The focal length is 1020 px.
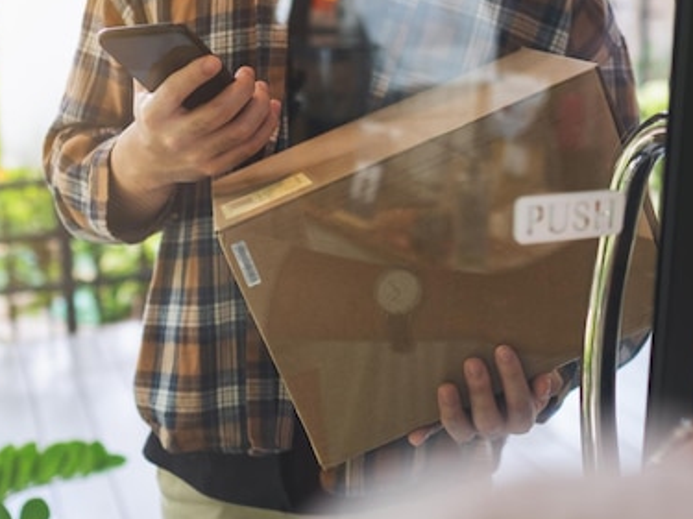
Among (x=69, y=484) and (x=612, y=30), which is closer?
(x=612, y=30)

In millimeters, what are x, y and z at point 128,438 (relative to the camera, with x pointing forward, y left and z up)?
(1284, 276, -227)

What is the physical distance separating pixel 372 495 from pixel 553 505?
0.38 metres

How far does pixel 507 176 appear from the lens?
0.70m

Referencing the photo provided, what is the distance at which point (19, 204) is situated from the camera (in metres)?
1.16

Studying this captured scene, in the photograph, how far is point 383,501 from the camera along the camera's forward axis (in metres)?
0.84

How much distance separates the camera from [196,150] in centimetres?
67

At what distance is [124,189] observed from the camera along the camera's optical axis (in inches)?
29.7

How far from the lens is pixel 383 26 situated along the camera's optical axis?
2.53ft

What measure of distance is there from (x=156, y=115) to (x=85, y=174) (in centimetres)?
14

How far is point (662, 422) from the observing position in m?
0.64

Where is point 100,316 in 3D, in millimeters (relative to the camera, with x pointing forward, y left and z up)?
(1045, 251, -59)

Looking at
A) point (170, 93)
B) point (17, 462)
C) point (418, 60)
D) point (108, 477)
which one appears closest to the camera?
point (170, 93)

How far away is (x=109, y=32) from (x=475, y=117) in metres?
0.24

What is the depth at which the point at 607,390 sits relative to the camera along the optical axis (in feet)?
2.28

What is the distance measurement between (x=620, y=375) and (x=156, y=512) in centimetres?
92

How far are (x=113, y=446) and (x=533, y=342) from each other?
746mm

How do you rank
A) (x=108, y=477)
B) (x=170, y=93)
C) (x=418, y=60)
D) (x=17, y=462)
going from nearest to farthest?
(x=170, y=93) → (x=418, y=60) → (x=17, y=462) → (x=108, y=477)

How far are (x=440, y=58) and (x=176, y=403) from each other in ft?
1.20

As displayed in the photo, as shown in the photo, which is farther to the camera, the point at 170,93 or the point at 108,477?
the point at 108,477

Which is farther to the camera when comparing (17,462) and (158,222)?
(17,462)

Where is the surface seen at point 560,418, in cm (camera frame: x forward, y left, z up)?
(76, -16, -12)

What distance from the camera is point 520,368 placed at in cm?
72
